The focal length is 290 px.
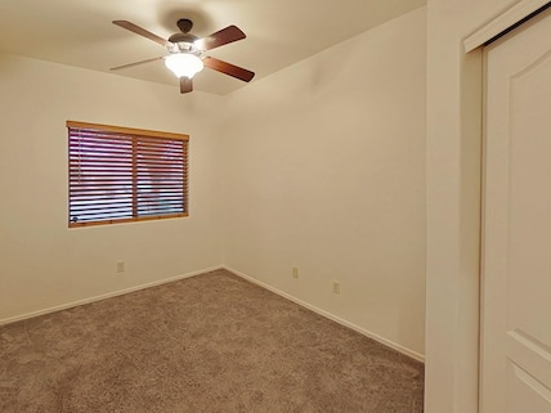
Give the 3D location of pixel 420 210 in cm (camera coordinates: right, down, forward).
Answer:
(103, 3, 234)

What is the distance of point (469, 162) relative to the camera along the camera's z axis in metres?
1.22

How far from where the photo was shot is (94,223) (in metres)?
2.91

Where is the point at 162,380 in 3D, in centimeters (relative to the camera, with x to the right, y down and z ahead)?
(-77, 117, 182)

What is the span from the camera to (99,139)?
9.54 ft

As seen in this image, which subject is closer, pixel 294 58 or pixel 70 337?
pixel 70 337

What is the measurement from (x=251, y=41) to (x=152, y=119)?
5.13 ft

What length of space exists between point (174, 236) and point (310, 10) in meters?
2.82

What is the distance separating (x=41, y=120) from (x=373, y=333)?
3675mm

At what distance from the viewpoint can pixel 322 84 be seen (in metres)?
2.87

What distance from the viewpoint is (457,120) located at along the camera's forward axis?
1.22m

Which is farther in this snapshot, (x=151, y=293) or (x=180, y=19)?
(x=151, y=293)

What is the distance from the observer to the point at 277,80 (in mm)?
3290

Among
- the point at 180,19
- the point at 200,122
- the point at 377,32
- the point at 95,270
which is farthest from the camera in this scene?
the point at 200,122

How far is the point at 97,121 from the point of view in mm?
2851

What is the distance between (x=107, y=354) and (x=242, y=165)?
2.60 meters

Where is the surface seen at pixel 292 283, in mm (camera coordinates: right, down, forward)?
(148, 860, 3263)

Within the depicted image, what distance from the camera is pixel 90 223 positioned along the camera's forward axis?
2875 millimetres

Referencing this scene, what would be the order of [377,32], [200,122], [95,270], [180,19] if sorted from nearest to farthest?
[180,19] → [377,32] → [95,270] → [200,122]

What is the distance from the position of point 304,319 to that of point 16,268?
2827 millimetres

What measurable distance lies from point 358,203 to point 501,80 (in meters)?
1.60

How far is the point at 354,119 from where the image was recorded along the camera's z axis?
2653 mm

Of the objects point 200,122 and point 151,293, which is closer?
point 151,293
